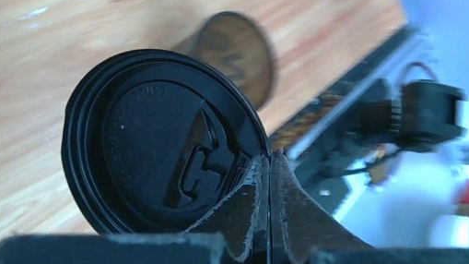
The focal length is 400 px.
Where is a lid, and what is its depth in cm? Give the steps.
Pixel: (164, 136)
Edges: (76, 201), (225, 78)
Span in the image = sqrt((225 - 76)^2 + (201 - 78)^2) = 193 px
Physical span ≈ 8.2 cm
Distance from the camera = focal length * physical span / span in the image = 400 * 8.2 / 193 = 17.0 cm
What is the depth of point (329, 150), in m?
0.548
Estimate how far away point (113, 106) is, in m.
0.167
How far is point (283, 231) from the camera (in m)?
0.078
